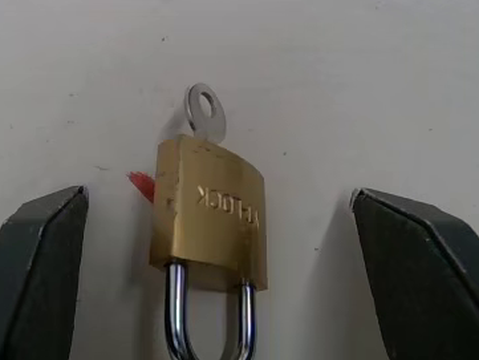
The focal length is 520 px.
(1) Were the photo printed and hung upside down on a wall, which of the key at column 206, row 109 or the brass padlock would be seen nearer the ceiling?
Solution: the brass padlock
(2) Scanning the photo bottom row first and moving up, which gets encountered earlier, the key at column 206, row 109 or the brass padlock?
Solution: the brass padlock
